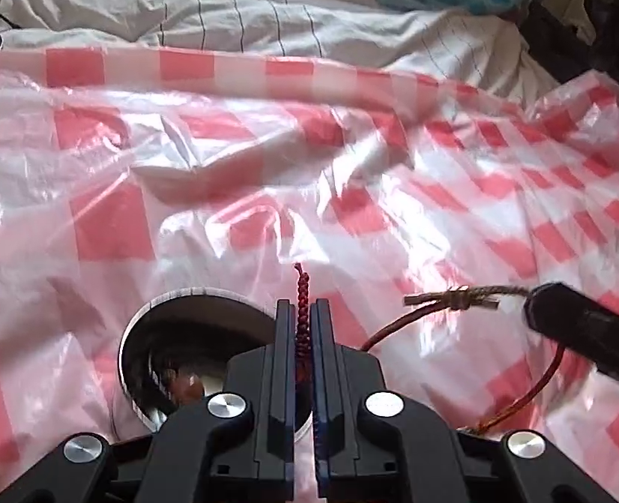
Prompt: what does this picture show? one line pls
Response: A wrist-camera view of a black gripper with a red braided cord between its jaws, above a checked plastic cover with a metal container on it.

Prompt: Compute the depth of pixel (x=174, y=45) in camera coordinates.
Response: 20.2 inches

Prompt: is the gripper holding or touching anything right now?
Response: Yes, it looks to be holding a red braided cord between its fingers.

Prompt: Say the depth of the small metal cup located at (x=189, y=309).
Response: 9.5 inches

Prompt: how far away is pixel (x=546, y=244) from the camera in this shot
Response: 18.3 inches

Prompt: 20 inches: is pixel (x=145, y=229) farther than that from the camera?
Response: no

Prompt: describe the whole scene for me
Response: A black two-finger gripper is over a red and white checked plastic sheet, with a red braided cord between its fingers. A round metal container sits behind the left finger, and a brown cord loop lies to the right next to a dark rod-like object. Pale striped fabric is visible at the back.

